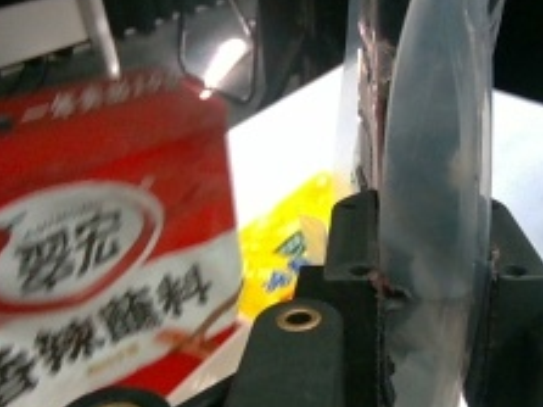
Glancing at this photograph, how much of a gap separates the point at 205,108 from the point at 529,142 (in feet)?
1.489

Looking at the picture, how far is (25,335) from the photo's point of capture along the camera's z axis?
9.64 inches

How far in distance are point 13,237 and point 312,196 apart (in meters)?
0.284

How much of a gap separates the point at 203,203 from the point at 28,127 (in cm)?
8.5

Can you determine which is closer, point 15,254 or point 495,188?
point 15,254

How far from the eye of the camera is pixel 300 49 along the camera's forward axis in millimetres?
1701

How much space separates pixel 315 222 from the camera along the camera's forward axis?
45.0 cm

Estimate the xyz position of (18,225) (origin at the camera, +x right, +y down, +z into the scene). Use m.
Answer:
(-0.093, 0.008, 0.215)

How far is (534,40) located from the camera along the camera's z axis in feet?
3.074

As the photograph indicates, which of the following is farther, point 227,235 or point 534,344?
point 227,235

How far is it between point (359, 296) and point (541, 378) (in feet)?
0.096

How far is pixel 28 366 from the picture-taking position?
252mm

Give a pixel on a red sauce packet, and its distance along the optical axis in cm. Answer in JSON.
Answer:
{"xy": [49, 276], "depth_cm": 23.7}

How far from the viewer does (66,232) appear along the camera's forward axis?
0.230 metres

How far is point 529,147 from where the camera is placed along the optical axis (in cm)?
55.0

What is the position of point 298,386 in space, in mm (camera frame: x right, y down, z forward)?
(3, 21, 60)

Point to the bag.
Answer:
(432, 147)

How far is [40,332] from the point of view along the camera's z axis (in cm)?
24.9

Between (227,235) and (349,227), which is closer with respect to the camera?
(349,227)
